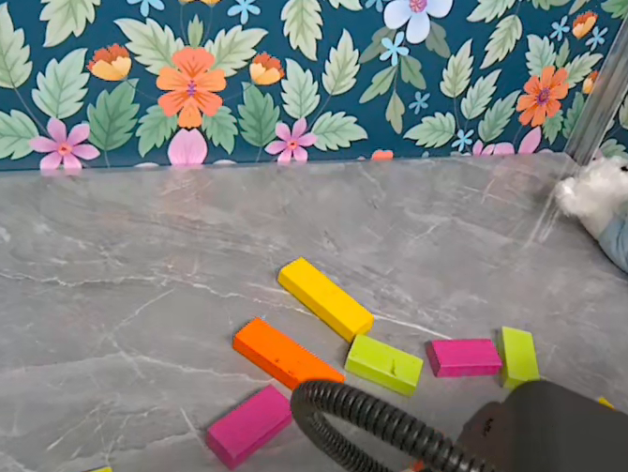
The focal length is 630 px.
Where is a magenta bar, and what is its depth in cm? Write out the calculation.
Position in the image: (457, 357)
Edge pixels: (430, 359), (500, 356)
Span in the image = sqrt((500 - 430)^2 + (359 - 356)^2) = 70 px
Real span: about 6.3 cm
Distance = focal length * real span / span in the image = 630 * 6.3 / 70 = 56.7 cm
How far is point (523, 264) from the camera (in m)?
0.687
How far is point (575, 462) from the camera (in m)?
0.182
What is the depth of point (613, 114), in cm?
88.2
